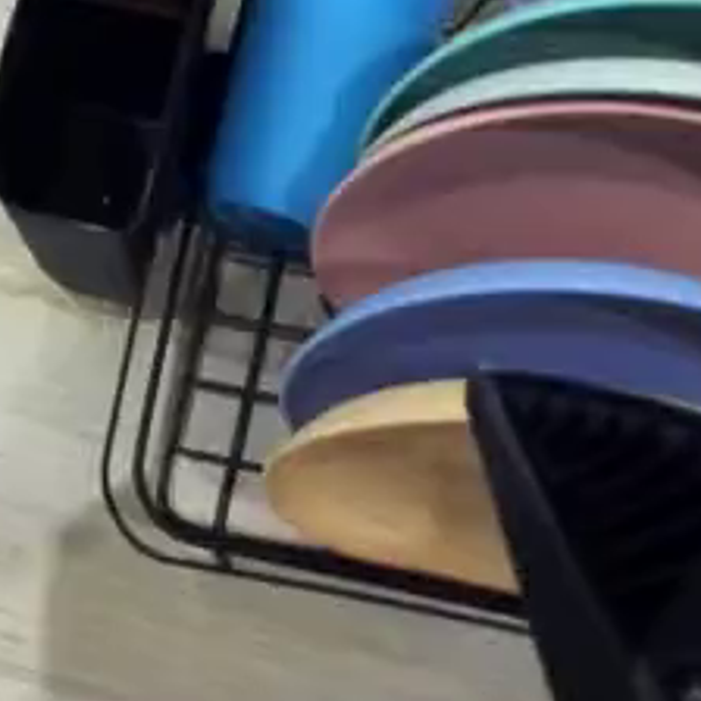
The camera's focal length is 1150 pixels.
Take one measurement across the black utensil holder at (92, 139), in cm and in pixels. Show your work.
Actual size ~ 5.9 cm
Edge pixels: (15, 1), (202, 56)
Apparent size = sqrt((202 - 15)**2 + (56 - 1)**2) = 195 px
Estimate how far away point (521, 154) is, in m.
0.358
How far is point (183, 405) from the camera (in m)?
0.443
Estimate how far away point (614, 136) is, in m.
0.338
